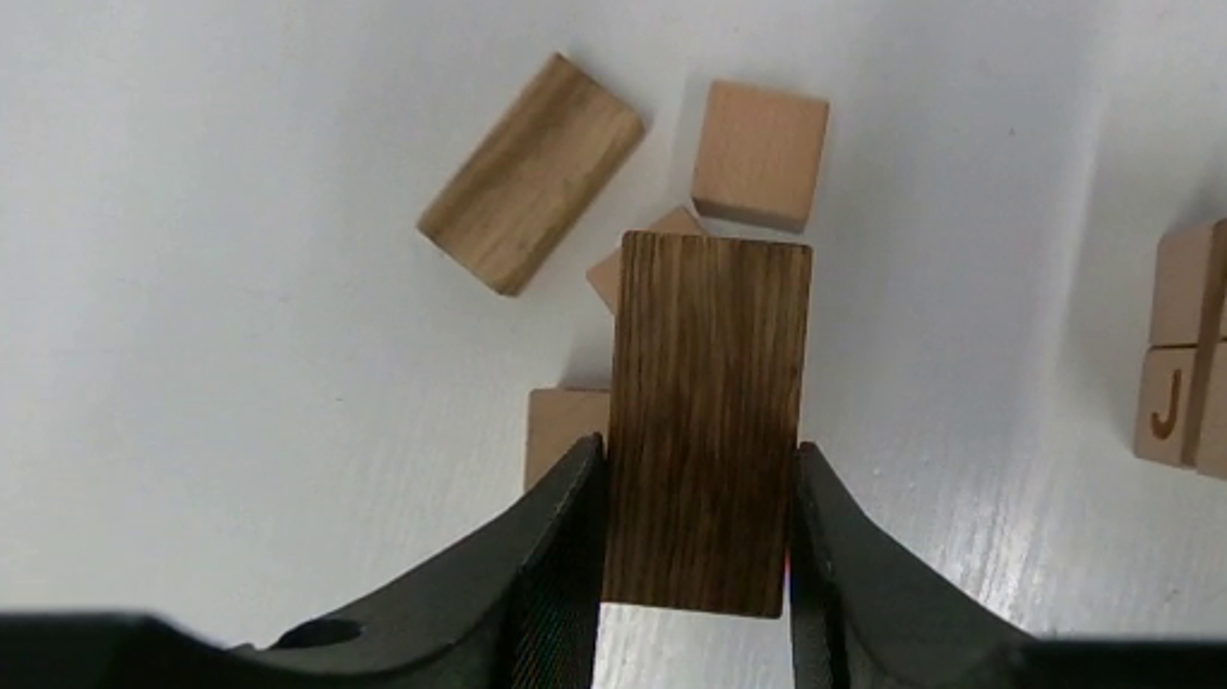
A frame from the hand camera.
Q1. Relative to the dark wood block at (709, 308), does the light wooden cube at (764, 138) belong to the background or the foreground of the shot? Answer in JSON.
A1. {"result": "the background"}

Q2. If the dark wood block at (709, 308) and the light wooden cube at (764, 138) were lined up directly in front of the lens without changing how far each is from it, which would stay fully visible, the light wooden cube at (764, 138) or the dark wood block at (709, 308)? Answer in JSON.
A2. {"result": "the dark wood block"}

